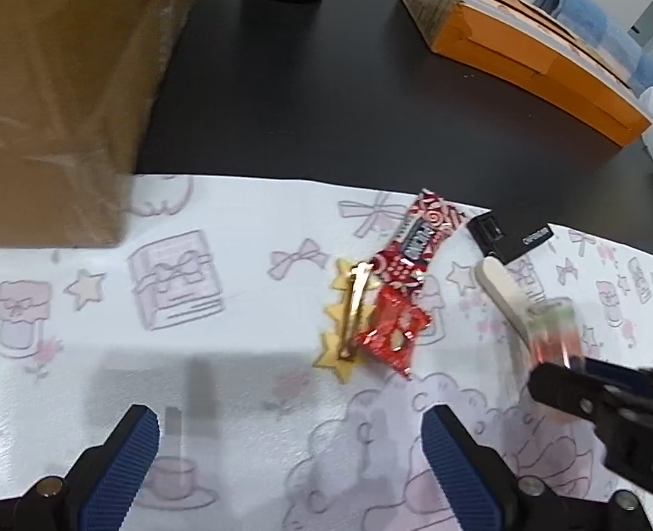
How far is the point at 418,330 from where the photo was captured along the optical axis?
0.153m

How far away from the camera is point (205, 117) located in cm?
19.2

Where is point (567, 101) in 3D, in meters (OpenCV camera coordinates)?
(0.269, -0.188, 0.325)

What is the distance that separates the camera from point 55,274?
0.134 meters

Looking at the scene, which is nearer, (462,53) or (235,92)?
(235,92)

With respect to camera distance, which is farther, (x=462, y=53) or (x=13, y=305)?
(x=462, y=53)

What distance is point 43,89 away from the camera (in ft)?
0.225

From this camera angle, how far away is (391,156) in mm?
214

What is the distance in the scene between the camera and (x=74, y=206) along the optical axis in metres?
0.115

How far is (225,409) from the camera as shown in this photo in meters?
0.132

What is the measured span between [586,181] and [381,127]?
216 mm

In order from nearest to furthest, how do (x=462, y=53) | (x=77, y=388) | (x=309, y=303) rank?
(x=77, y=388), (x=309, y=303), (x=462, y=53)

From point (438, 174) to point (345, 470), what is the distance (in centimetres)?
17.2

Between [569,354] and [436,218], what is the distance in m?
0.096

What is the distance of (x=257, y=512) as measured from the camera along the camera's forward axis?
11.8 cm

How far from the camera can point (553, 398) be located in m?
0.134

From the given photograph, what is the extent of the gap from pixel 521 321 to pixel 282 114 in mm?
175

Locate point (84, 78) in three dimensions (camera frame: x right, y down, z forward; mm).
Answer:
(-67, -56, 82)

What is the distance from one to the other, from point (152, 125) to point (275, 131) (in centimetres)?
6.9

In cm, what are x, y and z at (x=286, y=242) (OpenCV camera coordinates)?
(-1.8, -1.0, 17.0)

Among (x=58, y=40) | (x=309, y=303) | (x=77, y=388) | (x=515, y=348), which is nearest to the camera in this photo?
(x=58, y=40)

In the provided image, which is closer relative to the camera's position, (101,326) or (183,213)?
(101,326)

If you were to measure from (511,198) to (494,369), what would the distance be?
0.121 meters
